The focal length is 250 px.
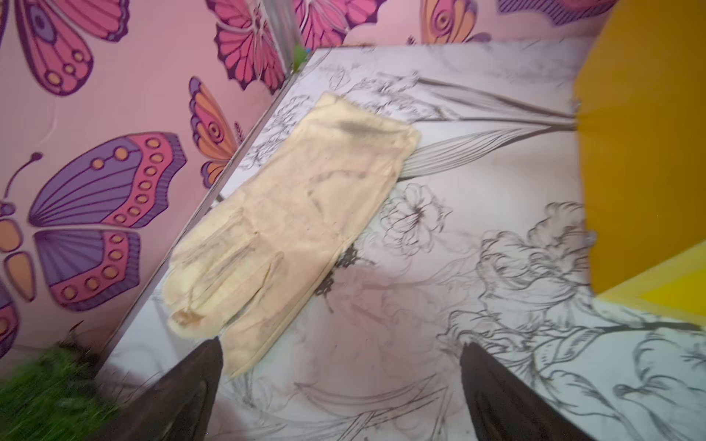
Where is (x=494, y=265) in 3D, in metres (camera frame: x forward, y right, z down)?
(0.169, 0.107, 0.032)

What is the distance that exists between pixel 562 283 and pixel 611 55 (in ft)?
0.52

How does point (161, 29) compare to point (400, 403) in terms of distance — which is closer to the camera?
point (400, 403)

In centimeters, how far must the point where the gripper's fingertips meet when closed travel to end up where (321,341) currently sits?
8.2

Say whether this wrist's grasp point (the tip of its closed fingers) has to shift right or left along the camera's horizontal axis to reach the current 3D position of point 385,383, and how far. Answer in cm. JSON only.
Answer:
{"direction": "right", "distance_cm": 2.9}

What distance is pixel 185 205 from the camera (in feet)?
1.02

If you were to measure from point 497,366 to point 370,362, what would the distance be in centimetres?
9.6

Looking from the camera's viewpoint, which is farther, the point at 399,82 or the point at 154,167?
the point at 399,82

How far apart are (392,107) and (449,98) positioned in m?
0.06

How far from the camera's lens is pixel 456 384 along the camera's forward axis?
14.2cm

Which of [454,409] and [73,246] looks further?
[73,246]

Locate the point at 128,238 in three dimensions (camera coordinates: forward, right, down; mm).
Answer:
(258, -219, 23)

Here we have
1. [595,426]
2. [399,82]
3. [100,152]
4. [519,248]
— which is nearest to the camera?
[595,426]

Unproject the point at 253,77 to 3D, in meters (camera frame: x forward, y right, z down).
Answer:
(0.375, -0.129, -0.196)

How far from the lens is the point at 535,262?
0.16 metres

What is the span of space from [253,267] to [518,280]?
0.19 metres

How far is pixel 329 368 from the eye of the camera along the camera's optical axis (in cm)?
16.0

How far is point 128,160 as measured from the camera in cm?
24.7

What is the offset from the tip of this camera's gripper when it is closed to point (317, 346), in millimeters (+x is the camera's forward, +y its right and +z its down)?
(75, -14, 33)

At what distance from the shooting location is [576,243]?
0.16 metres

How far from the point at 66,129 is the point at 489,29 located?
0.45 meters

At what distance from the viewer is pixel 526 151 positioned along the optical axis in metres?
0.21

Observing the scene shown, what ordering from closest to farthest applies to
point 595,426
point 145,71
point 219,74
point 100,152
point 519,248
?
point 595,426, point 519,248, point 100,152, point 145,71, point 219,74

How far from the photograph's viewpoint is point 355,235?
0.20 m

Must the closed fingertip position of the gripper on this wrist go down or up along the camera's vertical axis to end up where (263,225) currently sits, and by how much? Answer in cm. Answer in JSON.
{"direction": "up", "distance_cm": 4.3}

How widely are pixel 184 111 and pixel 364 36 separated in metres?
0.27

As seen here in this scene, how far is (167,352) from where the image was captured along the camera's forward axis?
188 millimetres
